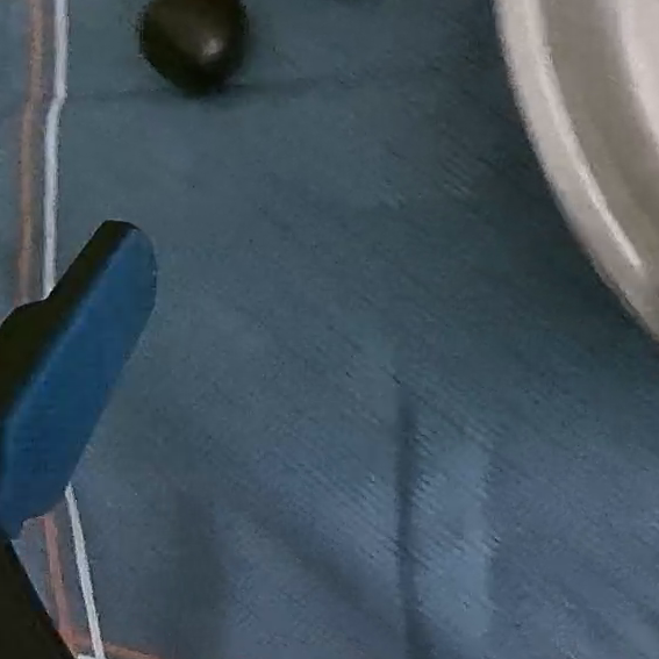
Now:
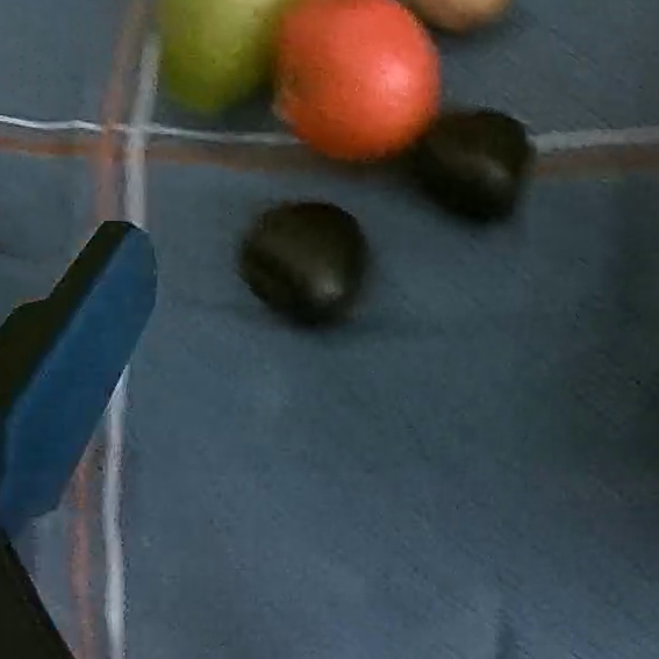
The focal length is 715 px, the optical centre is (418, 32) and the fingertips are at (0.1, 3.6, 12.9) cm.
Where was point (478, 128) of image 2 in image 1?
out of view
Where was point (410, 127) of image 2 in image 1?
out of view
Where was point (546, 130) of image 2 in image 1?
out of view
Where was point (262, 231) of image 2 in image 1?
[155, 11]
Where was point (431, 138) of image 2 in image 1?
out of view
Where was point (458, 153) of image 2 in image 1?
out of view
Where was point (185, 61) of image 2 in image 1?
out of view
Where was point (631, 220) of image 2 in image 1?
out of view
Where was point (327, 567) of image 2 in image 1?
[229, 321]
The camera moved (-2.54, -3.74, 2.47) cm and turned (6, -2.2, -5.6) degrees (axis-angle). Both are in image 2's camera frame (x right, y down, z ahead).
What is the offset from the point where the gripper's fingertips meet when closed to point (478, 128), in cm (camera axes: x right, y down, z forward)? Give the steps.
Match in image 1: out of view, so can't triangulate
Depth by eye ≈ 15.2 cm
Right of the camera = (x - centre x) * depth / focal length = (478 - 418) * 15.2 / 715 = 1.3 cm
Down from the camera = (y - centre y) * depth / focal length = (128 - 32) * 15.2 / 715 = 2.0 cm
From the fingertips = (right, down, depth) - fingertips = (1.3, 2.0, 15.2) - (0.1, 3.6, 12.9) = (1.2, -1.6, 2.3) cm
Is that point where the fingertips would close? no
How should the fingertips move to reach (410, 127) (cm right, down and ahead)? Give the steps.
Match in image 1: out of view, so can't triangulate
Depth by eye ≈ 15.3 cm
Right of the camera = (x - centre x) * depth / focal length = (410 - 418) * 15.3 / 715 = -0.2 cm
Down from the camera = (y - centre y) * depth / focal length = (127 - 32) * 15.3 / 715 = 2.0 cm
From the fingertips = (right, down, depth) - fingertips = (-0.2, 2.0, 15.3) - (0.1, 3.6, 12.9) = (-0.3, -1.6, 2.4) cm
Is that point where the fingertips would close? no
